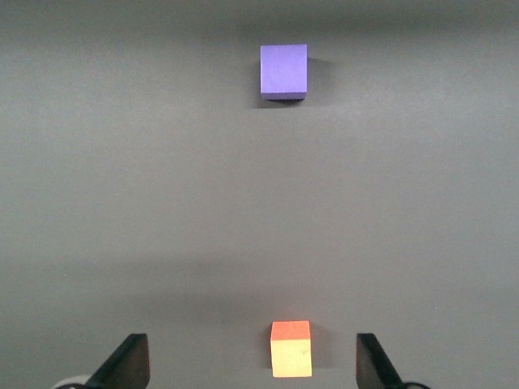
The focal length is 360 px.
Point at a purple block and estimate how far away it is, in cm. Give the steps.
Pixel: (283, 63)
Endpoints: (261, 72), (307, 72)
Size in the image = 307 - 261 = 46 px
True size ~ 6.0 cm
Distance from the camera = focal length * true size / size in the image = 360 * 6.0 / 46 = 47.0 cm
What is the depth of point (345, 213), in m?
0.55
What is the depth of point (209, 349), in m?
0.61
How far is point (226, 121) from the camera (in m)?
0.53
